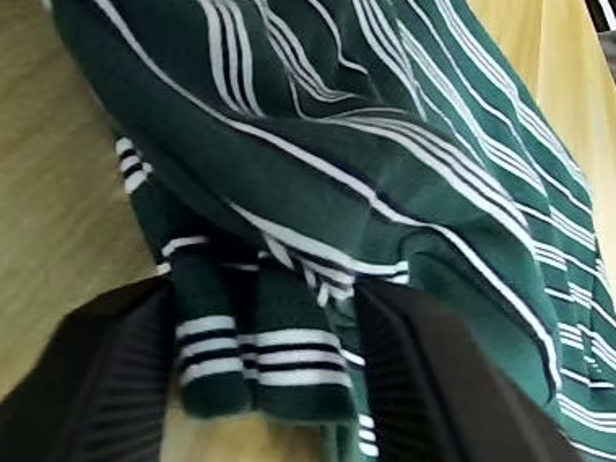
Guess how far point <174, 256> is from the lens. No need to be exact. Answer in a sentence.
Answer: From the lens, point <174, 256> is about 9 centimeters away.
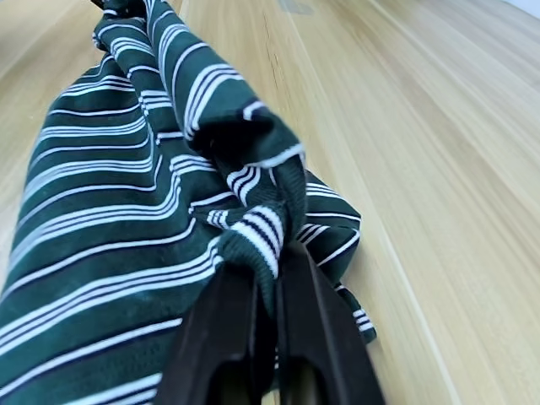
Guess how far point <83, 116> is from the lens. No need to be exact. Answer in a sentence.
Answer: From the lens, point <83, 116> is about 18 centimeters away.
